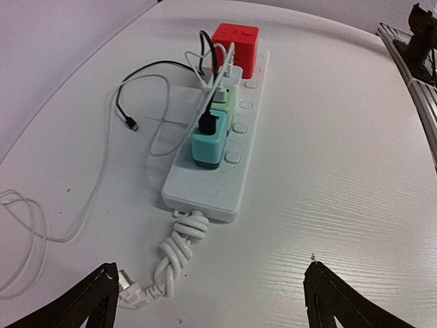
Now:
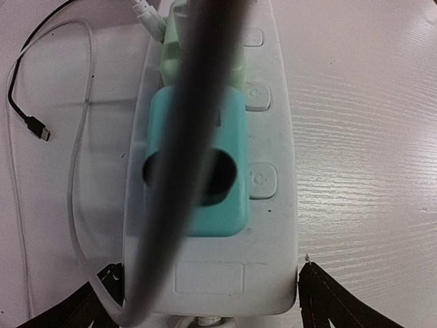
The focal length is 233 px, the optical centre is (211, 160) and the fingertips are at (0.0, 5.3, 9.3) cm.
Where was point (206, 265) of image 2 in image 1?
[204, 179]
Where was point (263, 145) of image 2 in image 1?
[238, 145]
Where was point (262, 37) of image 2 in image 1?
[251, 105]
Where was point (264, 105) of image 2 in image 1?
[242, 131]
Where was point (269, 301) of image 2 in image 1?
[225, 203]
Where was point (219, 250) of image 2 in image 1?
[209, 176]
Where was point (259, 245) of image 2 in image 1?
[226, 178]
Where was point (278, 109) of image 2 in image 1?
[248, 134]
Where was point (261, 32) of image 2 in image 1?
[252, 102]
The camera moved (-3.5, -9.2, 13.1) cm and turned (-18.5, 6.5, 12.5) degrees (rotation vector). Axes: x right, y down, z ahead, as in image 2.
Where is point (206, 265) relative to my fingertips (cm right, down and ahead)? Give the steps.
Match in image 1: (204, 179)
Lens distortion: small
Without the rotation = (204, 179) rotated by (18.5, -6.5, -12.5) degrees = (173, 107)
Parallax in y = 107 - 265 = -158 px
Pixels from centre = 107 - 160 = -53 px
Depth = (focal length · move down - pixels from centre · move ahead) / parallax = (233 · (-9.2) - (-53) · 13.1) / (-158) = (-2143.6 - (-694.3)) / (-158) = -1449.3 / (-158) = 9.2 cm
Right of the camera ≈ -0.2 cm
Down from the camera ≈ 4.5 cm
From the fingertips = (right, down, depth) - fingertips = (-0.2, 4.5, 9.2) - (0.0, 5.3, 9.3) = (-0.2, -0.8, -0.1) cm
Between the fingers? yes
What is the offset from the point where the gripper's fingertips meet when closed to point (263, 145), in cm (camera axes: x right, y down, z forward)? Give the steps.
Match in image 1: (238, 145)
Lens distortion: small
Without the rotation = (238, 145) rotated by (18.5, -6.5, -12.5) degrees = (200, 63)
Parallax in y = 63 - 145 = -82 px
Pixels from centre = 63 - 160 = -97 px
Depth = (focal length · move down - pixels from centre · move ahead) / parallax = (233 · (-9.2) - (-97) · 13.1) / (-82) = (-2143.6 - (-1270.7)) / (-82) = -872.9 / (-82) = 10.6 cm
Right of the camera = (x - centre x) · depth / focal length = (263 - 211) · 10.6 / 233 = 2.4 cm
Down from the camera = (y - centre y) · depth / focal length = (145 - 160) · 10.6 / 233 = -0.7 cm
From the fingertips = (right, down, depth) - fingertips = (2.4, -0.7, 10.6) - (0.0, 5.3, 9.3) = (2.4, -6.0, 1.3) cm
Between the fingers? no
